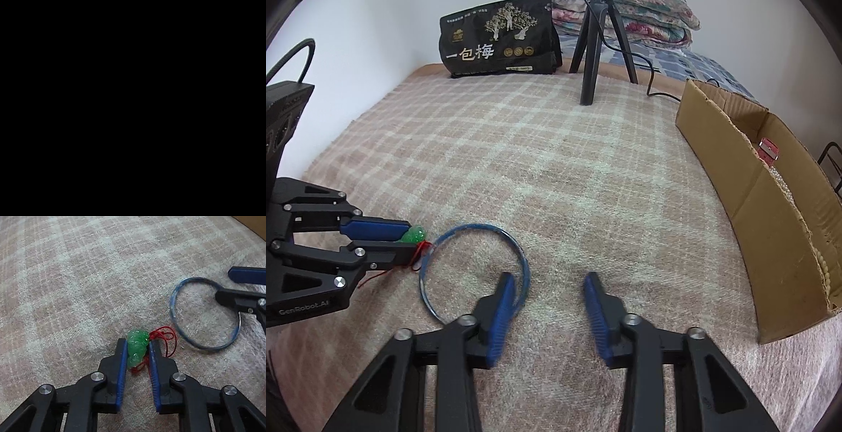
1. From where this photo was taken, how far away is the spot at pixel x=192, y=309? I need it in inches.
About 5.2 inches.
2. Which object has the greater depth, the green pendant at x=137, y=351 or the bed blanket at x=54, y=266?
The bed blanket.
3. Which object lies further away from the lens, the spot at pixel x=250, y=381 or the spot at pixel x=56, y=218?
The spot at pixel x=56, y=218.
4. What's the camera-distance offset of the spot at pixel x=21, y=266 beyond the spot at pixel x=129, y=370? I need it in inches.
About 1.1 inches.
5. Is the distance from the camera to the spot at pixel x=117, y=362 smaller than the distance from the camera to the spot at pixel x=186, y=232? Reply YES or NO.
YES.
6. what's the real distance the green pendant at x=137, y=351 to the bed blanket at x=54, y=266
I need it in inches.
About 4.5 inches.
